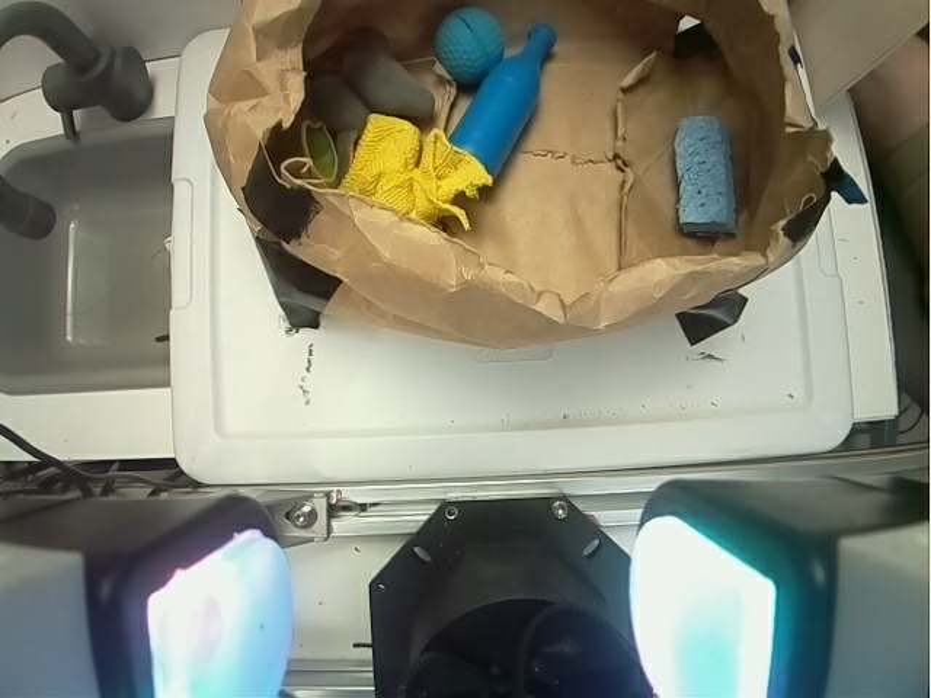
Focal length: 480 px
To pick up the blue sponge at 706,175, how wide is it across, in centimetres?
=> Close to 3.0 cm.
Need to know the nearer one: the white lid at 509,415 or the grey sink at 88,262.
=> The white lid, it seems.
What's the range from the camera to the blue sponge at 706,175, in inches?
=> Estimated at 10.1 in.
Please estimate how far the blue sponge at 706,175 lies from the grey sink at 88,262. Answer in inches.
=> I'd say 17.9 in.
